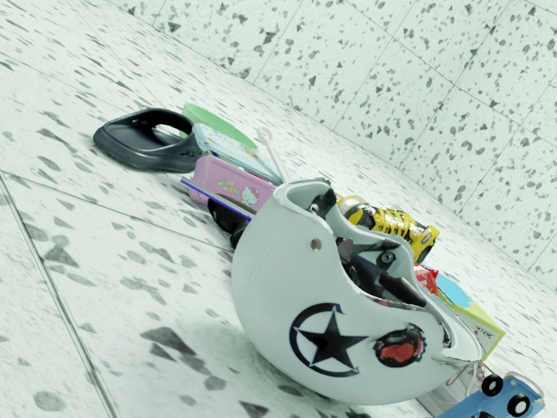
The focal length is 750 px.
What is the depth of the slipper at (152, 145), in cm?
114.3
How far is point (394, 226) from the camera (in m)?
1.19
